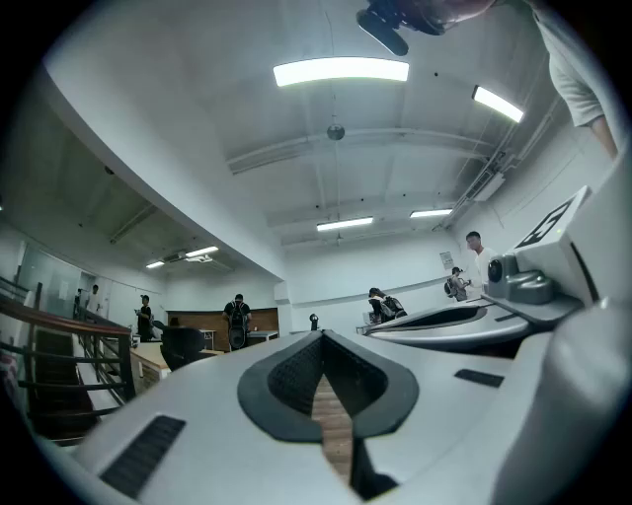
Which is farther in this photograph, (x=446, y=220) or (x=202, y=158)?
(x=446, y=220)

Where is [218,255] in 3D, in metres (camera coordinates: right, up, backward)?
(-2.850, 0.040, -3.828)

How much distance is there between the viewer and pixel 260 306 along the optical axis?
3996 millimetres

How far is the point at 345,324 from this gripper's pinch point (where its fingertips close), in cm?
404.8

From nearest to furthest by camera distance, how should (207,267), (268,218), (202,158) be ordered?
(202,158) < (268,218) < (207,267)

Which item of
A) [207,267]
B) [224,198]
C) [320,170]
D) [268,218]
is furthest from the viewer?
[207,267]

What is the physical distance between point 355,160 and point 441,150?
1732 millimetres

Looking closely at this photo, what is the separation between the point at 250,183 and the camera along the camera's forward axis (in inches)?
94.17

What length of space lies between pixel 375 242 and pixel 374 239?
9.4cm

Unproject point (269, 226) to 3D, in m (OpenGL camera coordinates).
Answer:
(-1.139, 0.720, -3.333)

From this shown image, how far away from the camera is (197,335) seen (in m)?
0.556

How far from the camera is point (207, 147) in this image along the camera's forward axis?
145.9 centimetres

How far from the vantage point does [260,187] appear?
2.516 m

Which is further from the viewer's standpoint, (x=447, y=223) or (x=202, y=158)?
(x=447, y=223)

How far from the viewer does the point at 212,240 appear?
1736 mm

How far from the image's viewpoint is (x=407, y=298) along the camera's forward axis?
359.5 centimetres

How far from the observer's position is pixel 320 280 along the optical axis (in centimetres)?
397.0

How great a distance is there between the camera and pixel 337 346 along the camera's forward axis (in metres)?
0.089

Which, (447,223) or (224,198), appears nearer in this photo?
(224,198)

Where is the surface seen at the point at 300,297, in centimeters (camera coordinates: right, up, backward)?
(-46.8, -107.3, -389.7)

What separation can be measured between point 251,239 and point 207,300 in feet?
10.646

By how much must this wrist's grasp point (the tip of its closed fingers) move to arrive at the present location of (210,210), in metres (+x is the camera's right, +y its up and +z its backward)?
(-1.359, 0.644, -1.492)

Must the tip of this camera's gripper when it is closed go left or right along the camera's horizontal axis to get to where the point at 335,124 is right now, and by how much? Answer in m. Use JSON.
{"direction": "right", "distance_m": 0.161}

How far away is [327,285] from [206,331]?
4085 mm

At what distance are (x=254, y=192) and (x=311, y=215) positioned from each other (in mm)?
1329

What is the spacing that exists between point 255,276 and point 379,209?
385.3cm

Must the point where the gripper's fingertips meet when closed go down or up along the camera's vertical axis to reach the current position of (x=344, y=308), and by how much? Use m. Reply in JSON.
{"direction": "down", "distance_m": 1.299}
